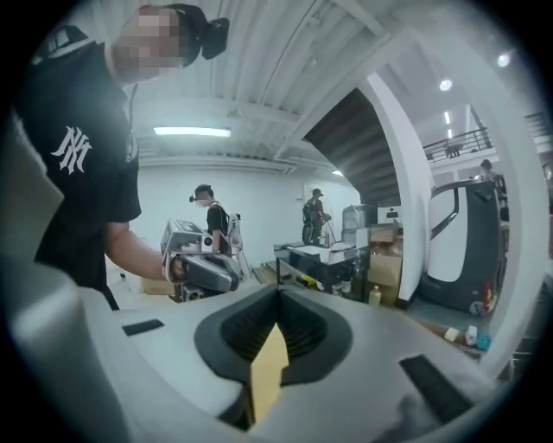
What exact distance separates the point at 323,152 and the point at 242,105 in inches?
67.01

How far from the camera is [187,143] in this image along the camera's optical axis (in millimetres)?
2173

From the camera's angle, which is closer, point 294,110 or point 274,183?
point 294,110

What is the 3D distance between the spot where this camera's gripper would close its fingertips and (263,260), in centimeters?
323.6

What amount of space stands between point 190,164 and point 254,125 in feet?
5.747

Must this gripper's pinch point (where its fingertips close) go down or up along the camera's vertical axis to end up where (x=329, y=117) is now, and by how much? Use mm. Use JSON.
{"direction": "up", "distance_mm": 1656}

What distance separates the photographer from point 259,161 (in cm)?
283.5

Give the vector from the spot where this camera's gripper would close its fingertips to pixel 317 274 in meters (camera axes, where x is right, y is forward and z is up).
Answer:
(0.306, 0.747, -0.333)

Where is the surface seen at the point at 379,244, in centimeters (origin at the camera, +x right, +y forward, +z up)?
(126.4, 131.8, -29.9)

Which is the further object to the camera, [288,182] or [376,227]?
[288,182]

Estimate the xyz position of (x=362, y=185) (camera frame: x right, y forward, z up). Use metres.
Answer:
(1.937, 2.535, 0.750)

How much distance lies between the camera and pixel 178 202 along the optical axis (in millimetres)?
2533

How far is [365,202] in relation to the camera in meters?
2.925

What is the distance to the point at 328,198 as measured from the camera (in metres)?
4.004

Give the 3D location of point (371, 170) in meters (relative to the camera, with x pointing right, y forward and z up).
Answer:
(1.858, 2.110, 0.939)

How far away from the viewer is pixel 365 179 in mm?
2350

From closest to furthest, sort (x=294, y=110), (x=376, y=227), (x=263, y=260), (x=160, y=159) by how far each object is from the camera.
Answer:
(x=376, y=227) < (x=294, y=110) < (x=160, y=159) < (x=263, y=260)

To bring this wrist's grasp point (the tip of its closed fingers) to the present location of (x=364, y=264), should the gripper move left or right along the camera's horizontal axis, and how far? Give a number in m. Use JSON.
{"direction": "right", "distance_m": 0.718}

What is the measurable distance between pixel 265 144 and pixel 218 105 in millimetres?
1368

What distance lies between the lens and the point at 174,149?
2.246 m

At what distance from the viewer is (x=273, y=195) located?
3.351 metres

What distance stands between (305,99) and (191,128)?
1689 mm

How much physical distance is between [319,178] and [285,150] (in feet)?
5.515

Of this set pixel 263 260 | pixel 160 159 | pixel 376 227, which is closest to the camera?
pixel 376 227

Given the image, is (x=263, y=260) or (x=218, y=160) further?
(x=263, y=260)

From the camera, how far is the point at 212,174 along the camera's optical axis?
2843mm

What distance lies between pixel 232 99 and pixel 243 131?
700 millimetres
